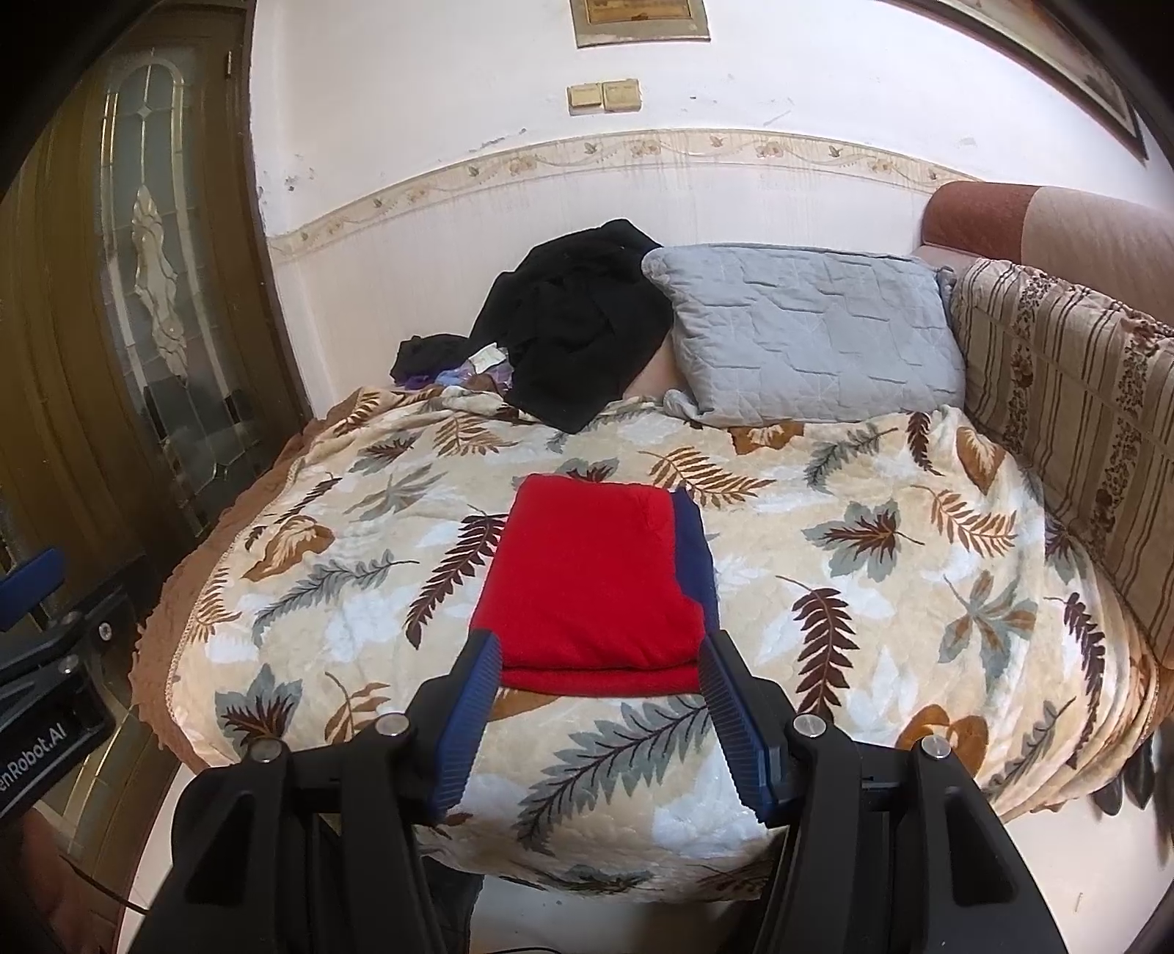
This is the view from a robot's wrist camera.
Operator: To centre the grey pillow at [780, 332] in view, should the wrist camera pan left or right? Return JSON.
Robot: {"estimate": "right"}
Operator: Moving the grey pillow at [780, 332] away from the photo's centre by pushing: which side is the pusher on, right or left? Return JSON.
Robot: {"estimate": "left"}
